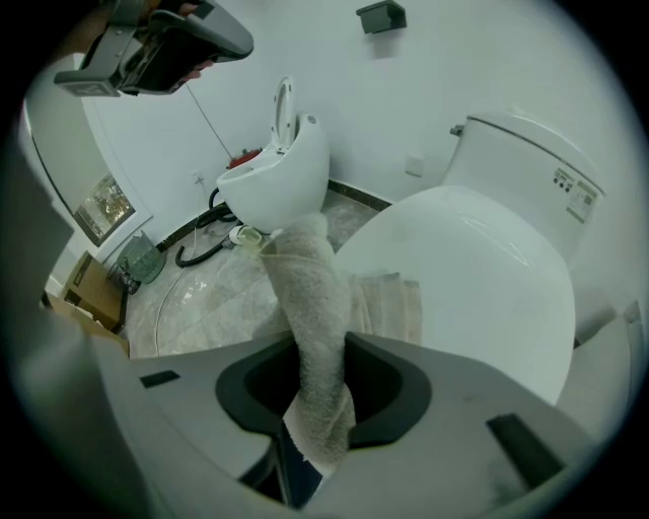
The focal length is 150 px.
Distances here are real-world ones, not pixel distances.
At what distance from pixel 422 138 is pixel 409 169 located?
17.7 cm

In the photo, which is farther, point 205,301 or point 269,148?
point 269,148

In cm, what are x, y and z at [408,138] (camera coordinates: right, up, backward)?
(41.5, 56.2, -58.7)

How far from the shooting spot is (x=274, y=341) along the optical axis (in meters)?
0.079

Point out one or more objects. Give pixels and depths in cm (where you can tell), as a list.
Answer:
- lid (476, 274)
- cloth (309, 294): 9.4 cm

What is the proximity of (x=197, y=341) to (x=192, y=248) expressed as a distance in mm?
832

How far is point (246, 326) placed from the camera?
583mm

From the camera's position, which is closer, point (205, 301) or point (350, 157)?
point (205, 301)

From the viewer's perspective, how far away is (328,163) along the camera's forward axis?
845 mm

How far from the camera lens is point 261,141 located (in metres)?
1.229

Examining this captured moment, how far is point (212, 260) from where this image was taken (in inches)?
35.23

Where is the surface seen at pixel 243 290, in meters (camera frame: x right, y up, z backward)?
(-0.401, -0.189, -0.710)

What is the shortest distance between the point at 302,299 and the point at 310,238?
0.044 m

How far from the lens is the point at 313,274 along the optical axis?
98 mm

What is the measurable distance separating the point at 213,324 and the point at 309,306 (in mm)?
786

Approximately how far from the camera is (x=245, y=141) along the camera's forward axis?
115.3 cm

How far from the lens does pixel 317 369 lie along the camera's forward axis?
80 millimetres

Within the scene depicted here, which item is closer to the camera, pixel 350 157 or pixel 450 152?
pixel 450 152
